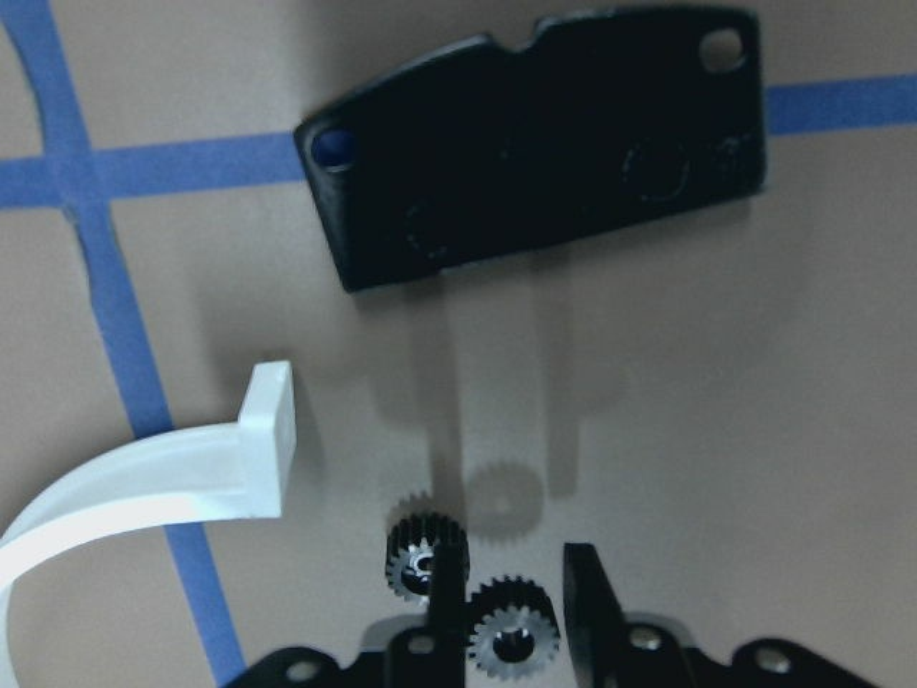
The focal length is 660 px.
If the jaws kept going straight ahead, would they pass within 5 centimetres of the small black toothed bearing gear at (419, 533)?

yep

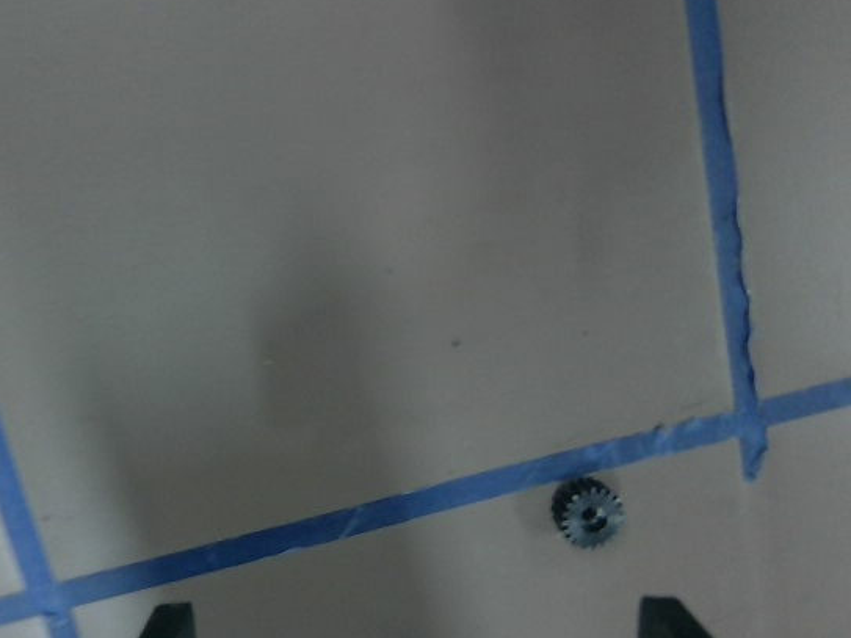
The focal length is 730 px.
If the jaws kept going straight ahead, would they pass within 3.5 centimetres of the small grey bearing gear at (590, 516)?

nope

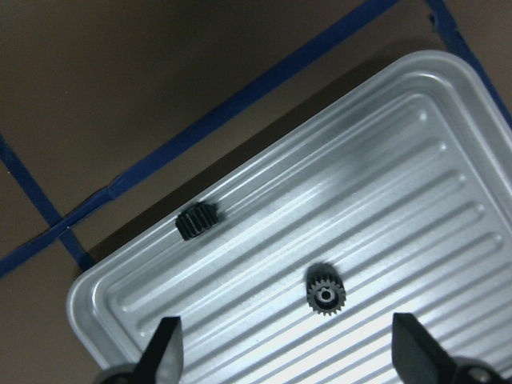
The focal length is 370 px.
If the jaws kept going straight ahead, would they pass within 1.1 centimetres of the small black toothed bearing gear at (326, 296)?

nope

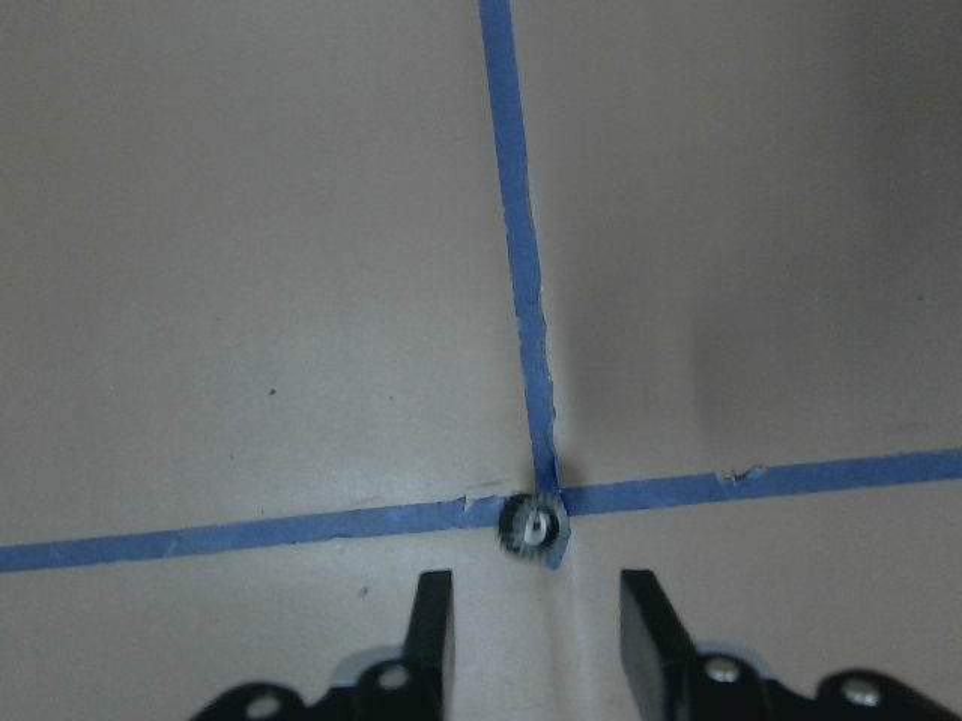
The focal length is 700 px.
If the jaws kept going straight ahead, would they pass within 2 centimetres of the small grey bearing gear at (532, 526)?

yep

